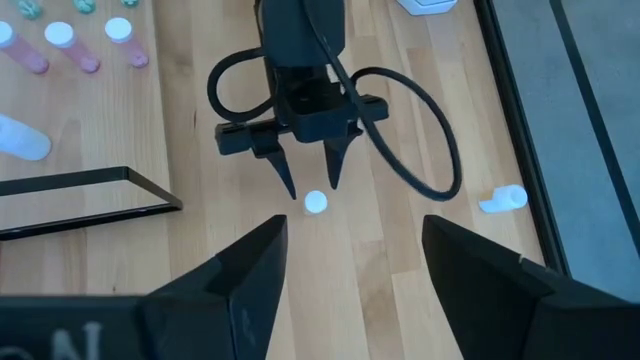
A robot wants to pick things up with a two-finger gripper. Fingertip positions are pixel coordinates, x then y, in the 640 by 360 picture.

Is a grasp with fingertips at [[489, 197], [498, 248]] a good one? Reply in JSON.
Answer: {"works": false, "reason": "slips"}

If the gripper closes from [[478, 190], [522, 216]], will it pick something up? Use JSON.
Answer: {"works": true}

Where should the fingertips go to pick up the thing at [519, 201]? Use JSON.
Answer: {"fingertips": [[496, 182], [507, 217]]}

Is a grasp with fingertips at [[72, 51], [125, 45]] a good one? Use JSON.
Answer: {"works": false, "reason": "finger_hits_object"}

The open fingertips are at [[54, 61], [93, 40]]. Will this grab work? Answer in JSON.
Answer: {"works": true}

